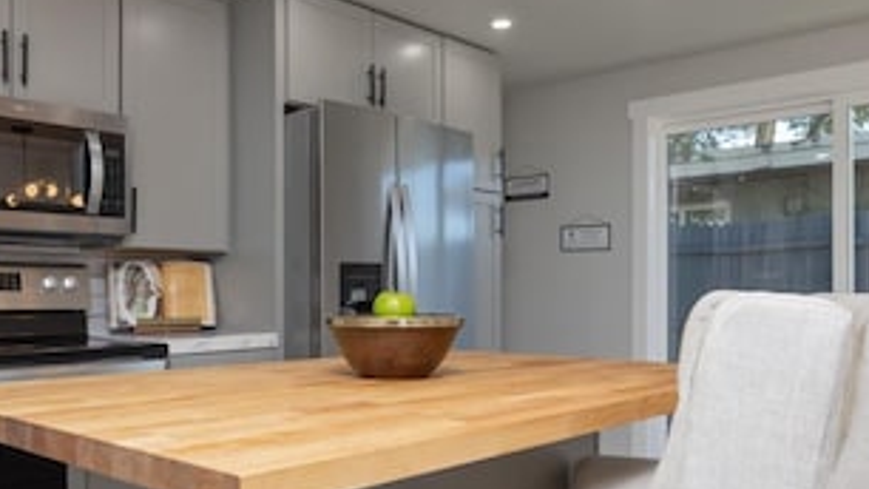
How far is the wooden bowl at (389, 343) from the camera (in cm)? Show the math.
Opposite edges: (330, 331), (461, 329)
True span ≈ 22.8 cm
Span in the image = √((461 − 330)² + (331 − 329)²) = 131 px
Focal length ≈ 850 px
Distance = focal length × true span ÷ span in the image = 850 × 22.8 ÷ 131 = 147.9 cm
